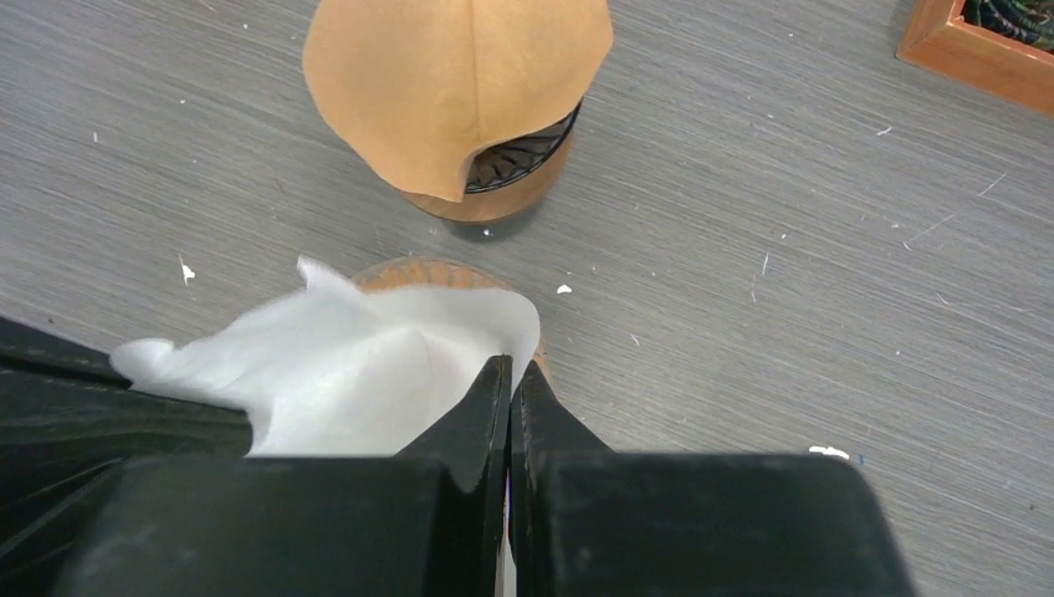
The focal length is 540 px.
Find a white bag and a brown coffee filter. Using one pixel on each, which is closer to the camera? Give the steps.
White bag: pixel (346, 366), depth ≈ 15.3 cm
Brown coffee filter: pixel (440, 77), depth ≈ 18.2 cm
Compare the depths: 15.3 < 18.2
Answer: white bag
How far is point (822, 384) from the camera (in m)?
0.405
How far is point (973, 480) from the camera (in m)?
0.407
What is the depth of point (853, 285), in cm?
40.6
